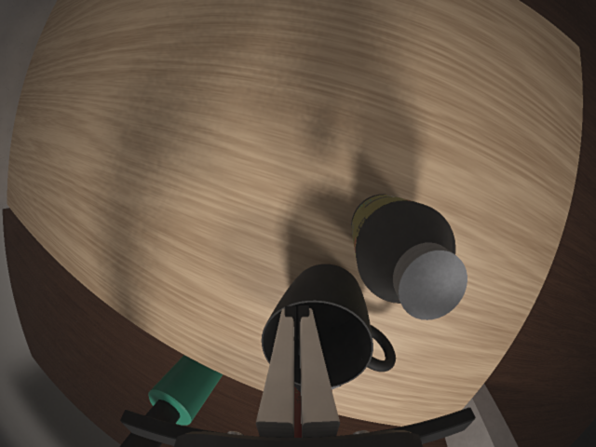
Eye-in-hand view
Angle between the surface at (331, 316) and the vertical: 90 deg
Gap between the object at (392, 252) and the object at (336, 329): 2.1 cm
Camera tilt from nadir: 14 deg
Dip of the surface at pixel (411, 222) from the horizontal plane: 61 deg
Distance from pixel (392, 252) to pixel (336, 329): 16.7 cm
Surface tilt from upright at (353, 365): 0 deg
